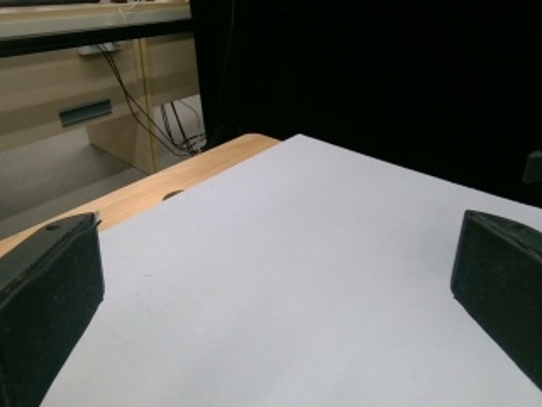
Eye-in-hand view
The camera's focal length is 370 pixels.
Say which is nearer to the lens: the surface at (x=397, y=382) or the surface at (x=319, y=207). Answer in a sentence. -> Of the two, the surface at (x=397, y=382) and the surface at (x=319, y=207), the one nearest the camera is the surface at (x=397, y=382).
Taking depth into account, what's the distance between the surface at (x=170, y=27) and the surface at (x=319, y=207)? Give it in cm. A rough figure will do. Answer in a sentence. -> As the crow flies, the surface at (x=170, y=27) to the surface at (x=319, y=207) is 102 cm.
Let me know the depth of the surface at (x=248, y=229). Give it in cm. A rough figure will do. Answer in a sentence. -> The image puts the surface at (x=248, y=229) at a depth of 40 cm.
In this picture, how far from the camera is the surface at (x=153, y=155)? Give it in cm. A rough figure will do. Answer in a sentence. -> The range from the camera to the surface at (x=153, y=155) is 172 cm.
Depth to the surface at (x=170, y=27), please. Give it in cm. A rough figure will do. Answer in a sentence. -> Looking through the camera, the surface at (x=170, y=27) is about 118 cm away.
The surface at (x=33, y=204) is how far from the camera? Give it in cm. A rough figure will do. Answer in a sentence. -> The surface at (x=33, y=204) lies at roughly 146 cm from the camera.
